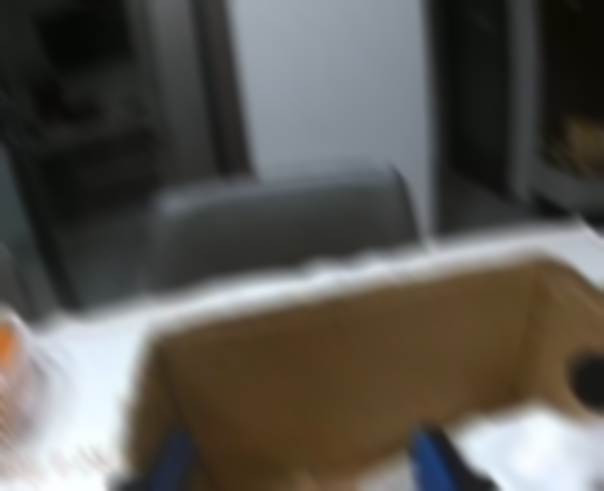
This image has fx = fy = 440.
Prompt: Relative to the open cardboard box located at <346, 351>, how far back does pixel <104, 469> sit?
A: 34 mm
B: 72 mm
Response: B

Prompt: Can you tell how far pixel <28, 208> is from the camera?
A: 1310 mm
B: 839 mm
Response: A

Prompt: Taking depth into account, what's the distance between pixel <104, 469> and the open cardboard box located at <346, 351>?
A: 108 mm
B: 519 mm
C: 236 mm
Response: C

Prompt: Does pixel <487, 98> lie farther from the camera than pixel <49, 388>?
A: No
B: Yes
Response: B

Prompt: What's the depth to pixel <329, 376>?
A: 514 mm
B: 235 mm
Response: B

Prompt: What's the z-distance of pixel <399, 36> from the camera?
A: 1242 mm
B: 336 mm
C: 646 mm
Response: A

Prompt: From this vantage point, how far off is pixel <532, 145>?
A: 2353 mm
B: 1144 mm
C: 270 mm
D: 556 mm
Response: A

